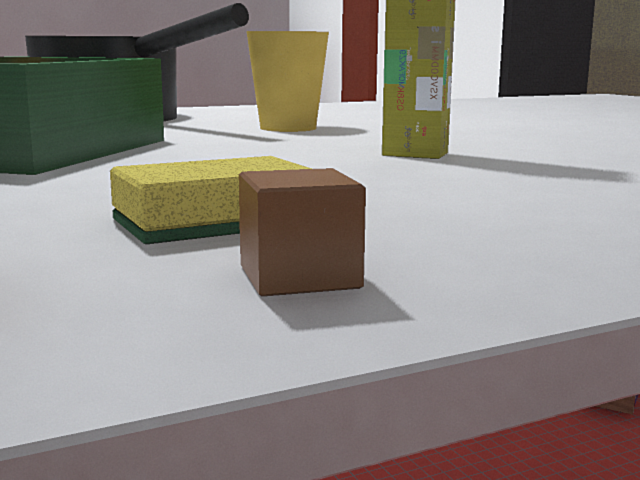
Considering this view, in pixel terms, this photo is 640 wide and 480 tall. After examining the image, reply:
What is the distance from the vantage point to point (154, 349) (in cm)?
23.4

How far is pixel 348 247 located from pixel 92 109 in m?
0.378

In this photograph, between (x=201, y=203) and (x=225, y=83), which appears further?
(x=225, y=83)

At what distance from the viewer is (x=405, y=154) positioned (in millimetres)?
625

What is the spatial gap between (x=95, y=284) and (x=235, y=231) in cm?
9.2

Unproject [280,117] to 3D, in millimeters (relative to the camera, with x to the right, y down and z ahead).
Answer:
(-41, -126, 790)

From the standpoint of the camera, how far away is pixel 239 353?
0.760 ft

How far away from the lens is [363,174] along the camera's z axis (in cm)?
54.4

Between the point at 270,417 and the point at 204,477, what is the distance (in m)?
0.023

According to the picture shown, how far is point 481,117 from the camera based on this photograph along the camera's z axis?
37.82 inches

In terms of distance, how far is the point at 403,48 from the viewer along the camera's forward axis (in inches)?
23.83

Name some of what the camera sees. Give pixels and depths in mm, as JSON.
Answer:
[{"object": "sponge", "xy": [184, 197], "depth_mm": 356}, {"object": "cup", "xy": [288, 77], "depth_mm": 774}]

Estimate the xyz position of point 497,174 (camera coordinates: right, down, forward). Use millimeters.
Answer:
(127, -47, 548)

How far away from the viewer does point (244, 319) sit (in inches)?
10.23

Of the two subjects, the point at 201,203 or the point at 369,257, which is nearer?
the point at 369,257

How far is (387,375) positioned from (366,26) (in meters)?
3.280

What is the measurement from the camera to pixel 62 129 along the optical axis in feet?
1.840

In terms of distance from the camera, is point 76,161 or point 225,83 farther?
point 225,83
